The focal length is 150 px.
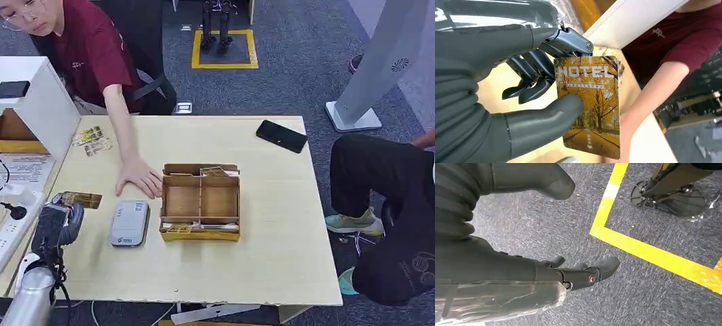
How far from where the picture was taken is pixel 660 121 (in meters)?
1.98

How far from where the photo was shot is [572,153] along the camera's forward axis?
0.22 m

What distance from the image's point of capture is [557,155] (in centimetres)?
20.8

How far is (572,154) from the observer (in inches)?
8.75

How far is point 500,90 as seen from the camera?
0.20 meters

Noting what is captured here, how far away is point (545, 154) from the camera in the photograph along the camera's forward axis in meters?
0.20

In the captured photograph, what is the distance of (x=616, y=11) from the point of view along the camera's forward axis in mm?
290

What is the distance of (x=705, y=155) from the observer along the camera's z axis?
2310mm

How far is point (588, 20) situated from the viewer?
1.232 feet

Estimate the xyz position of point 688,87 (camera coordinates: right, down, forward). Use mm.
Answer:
(524, 24, 695)
